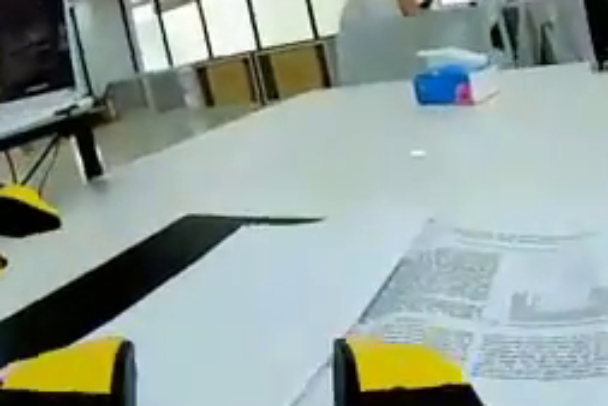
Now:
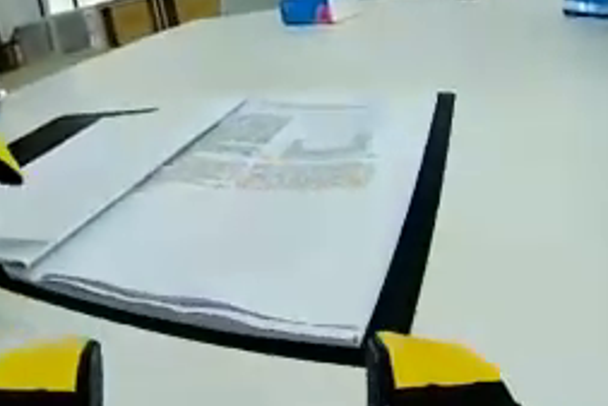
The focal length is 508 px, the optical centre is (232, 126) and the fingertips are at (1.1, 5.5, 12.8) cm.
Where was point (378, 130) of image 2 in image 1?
out of view
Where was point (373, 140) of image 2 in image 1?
out of view
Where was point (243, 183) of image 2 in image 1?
[479, 367]
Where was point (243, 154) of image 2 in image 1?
[462, 318]
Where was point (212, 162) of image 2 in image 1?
[426, 329]
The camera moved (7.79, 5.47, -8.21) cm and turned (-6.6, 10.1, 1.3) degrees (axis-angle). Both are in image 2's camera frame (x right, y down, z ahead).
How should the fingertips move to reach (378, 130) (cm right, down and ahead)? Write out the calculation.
Match in image 1: out of view, so can't triangulate
Depth by eye ≈ 36.0 cm
Right of the camera ≈ 10.6 cm
Down from the camera ≈ 0.4 cm
Offset = (right, down, depth) − fingertips = (10.6, 0.4, 36.0) − (1.1, 5.5, 12.8) = (9.5, -5.1, 23.2) cm
Between the fingers? no
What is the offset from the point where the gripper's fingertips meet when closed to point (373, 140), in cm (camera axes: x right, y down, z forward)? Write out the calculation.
Match in image 1: out of view, so can't triangulate
Depth by eye ≈ 34.7 cm
Right of the camera ≈ 9.9 cm
Down from the camera ≈ 1.0 cm
Offset = (right, down, depth) − fingertips = (9.9, 1.0, 34.7) − (1.1, 5.5, 12.8) = (8.8, -4.5, 21.9) cm
Between the fingers? no
